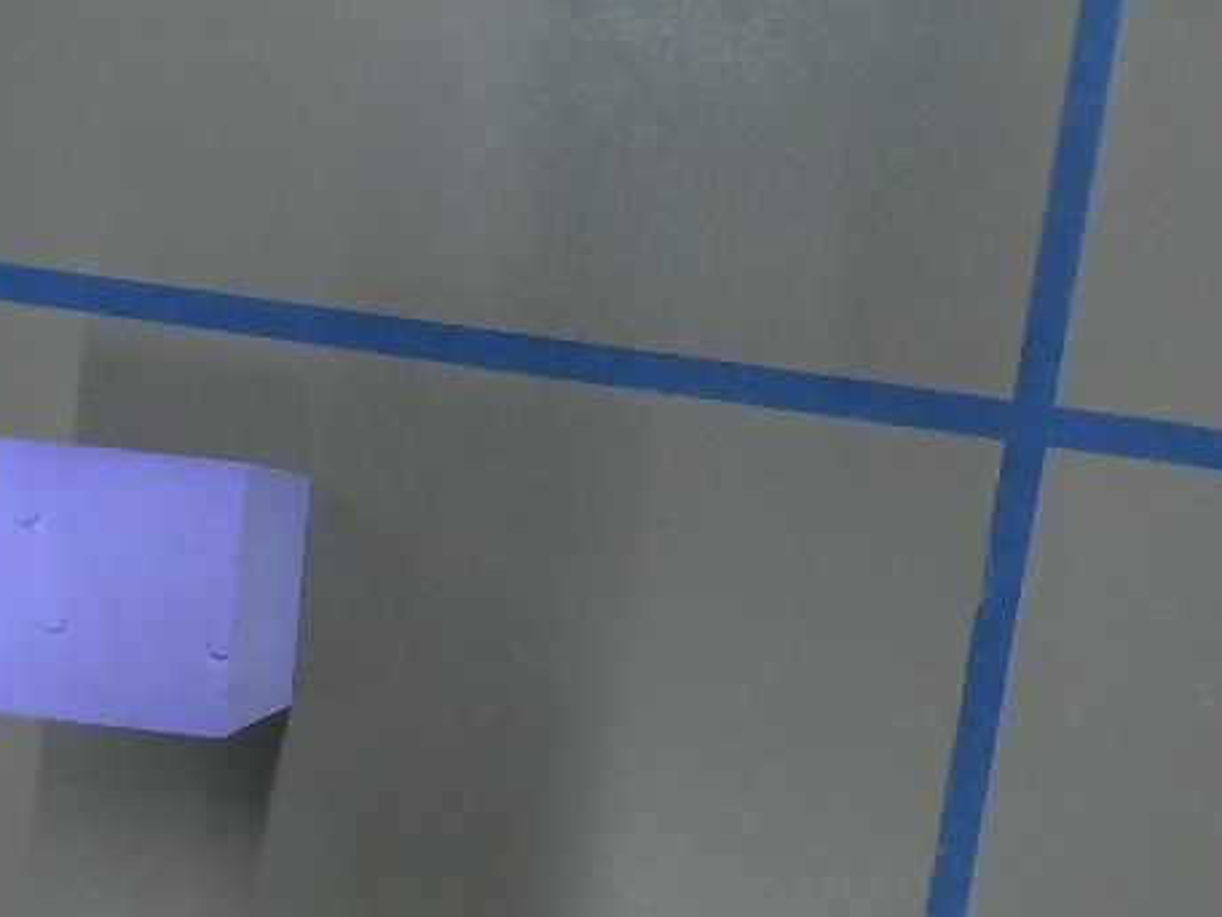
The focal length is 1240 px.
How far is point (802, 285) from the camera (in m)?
0.317
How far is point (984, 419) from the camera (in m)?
0.314
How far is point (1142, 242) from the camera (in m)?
0.310
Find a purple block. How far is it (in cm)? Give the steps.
Pixel: (129, 601)
Endpoints: (119, 724), (146, 455)
Apparent size = sqrt((146 - 119)**2 + (724 - 455)**2) = 270 px
Real size ~ 6.0 cm
Depth = focal length * real size / apparent size = 1240 * 6.0 / 270 = 27.6 cm
